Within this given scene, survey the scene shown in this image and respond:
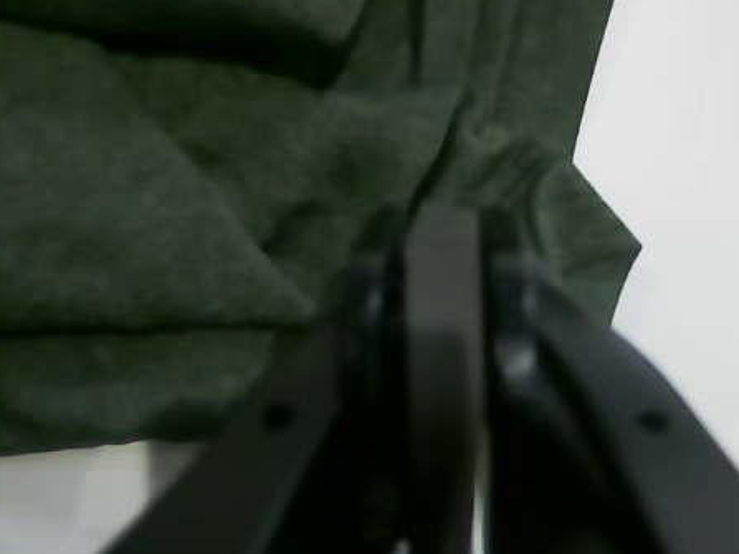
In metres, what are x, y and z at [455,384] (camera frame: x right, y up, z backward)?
(0.009, -0.011, -0.091)

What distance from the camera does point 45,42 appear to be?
17.0cm

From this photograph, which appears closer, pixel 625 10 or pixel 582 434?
pixel 582 434

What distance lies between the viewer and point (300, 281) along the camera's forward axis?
0.567 feet

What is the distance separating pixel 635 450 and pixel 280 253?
0.11 m

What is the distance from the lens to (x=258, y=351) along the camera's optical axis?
0.17 meters

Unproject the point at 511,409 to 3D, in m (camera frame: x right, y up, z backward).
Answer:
(0.014, -0.013, -0.090)

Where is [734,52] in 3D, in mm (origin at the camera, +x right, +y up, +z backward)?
(74, 45, -180)

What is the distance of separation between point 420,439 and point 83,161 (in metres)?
0.10

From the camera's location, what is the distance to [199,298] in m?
0.17

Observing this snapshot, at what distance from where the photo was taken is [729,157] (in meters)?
0.18

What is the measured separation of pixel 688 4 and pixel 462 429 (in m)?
0.12

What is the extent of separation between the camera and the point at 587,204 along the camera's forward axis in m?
0.17

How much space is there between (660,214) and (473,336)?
0.10m

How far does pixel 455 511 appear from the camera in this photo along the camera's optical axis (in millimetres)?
93

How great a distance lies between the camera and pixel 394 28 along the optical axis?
177mm

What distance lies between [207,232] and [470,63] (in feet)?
0.20

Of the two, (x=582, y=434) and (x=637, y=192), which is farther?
(x=637, y=192)

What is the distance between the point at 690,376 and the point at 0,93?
0.14 m

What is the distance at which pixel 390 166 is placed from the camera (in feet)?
0.55
